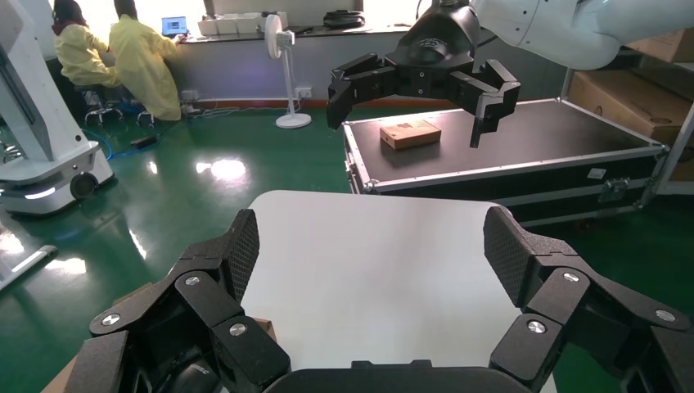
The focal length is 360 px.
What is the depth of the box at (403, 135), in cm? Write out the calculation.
Physical span ~ 25.9 cm
Edge pixels: (382, 139), (439, 130)
Apparent span = sqrt((439 - 382)**2 + (139 - 130)**2) = 58 px
Depth = focal length * physical span / apparent span = 360 * 25.9 / 58 = 160.8 cm
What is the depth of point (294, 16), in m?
3.191
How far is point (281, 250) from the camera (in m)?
0.687
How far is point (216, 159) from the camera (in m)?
2.626
